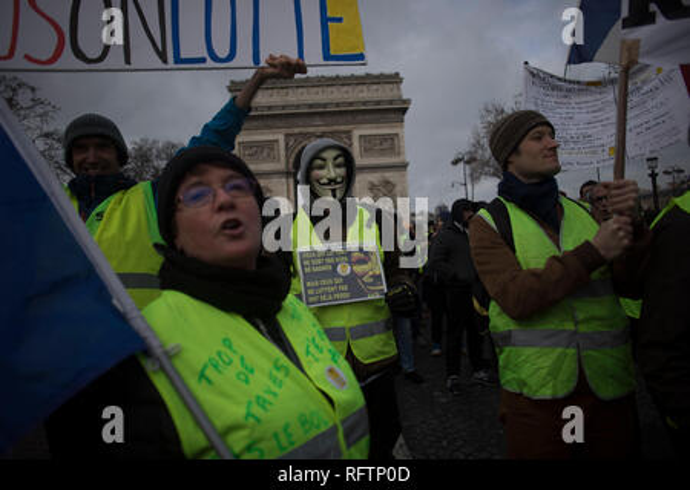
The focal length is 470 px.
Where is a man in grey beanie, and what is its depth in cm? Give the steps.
Location: (558, 300)
Opposite edges: (531, 111), (580, 457)
Apparent size = √((580 - 531)² + (457 - 111)²) = 349 px
Actual size ≈ 120.3 cm
Distance from the camera = focal length · actual size / apparent size = 470 · 120.3 / 349 = 162.0 cm
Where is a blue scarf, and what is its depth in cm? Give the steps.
Location: (532, 198)
Opposite edges: (503, 179), (560, 222)
Apparent size = √((560 - 503)² + (222 - 179)²) = 71 px
Actual size ≈ 26.8 cm
Distance from the camera = focal length · actual size / apparent size = 470 · 26.8 / 71 = 177.4 cm
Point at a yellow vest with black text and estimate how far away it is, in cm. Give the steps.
Location: (259, 385)
Opposite edges: (146, 317), (367, 437)
Apparent size = √((367 - 146)² + (437 - 317)²) = 251 px
Actual size ≈ 54.2 cm
Distance from the camera = focal length · actual size / apparent size = 470 · 54.2 / 251 = 101.5 cm
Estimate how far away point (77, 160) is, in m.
2.056
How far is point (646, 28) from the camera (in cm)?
173.9
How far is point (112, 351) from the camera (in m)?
0.908
